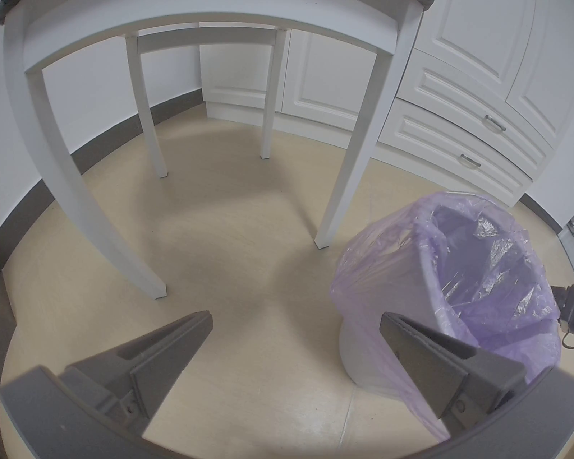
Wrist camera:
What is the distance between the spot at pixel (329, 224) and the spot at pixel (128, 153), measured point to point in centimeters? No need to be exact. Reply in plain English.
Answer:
The real-world distance between the spot at pixel (329, 224) and the spot at pixel (128, 153) is approximately 79 cm.
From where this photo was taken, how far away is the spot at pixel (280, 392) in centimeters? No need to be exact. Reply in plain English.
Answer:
The camera's distance to the spot at pixel (280, 392) comes out to 22 cm.
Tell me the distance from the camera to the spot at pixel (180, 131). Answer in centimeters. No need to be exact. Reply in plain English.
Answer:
Measured from the camera, the spot at pixel (180, 131) is 68 cm away.
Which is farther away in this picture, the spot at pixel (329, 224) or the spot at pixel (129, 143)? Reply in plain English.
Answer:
Out of the spot at pixel (329, 224) and the spot at pixel (129, 143), the one further from the camera is the spot at pixel (129, 143).
